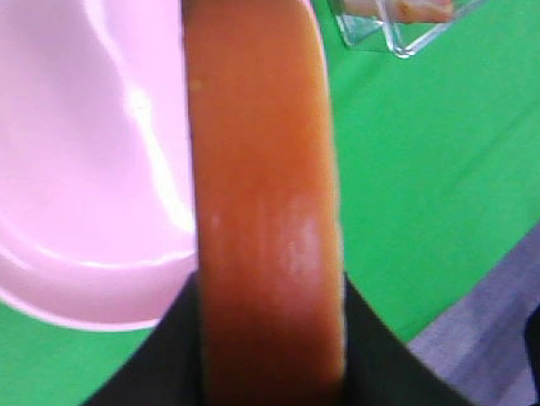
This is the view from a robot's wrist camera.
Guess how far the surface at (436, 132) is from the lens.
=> 46.6 centimetres
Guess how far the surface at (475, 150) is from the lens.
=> 49.9 centimetres
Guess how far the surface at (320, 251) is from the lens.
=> 7.9 centimetres
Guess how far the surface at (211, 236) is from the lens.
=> 7.7 centimetres
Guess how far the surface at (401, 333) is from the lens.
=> 47.2 centimetres
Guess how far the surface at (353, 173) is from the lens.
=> 41.8 centimetres
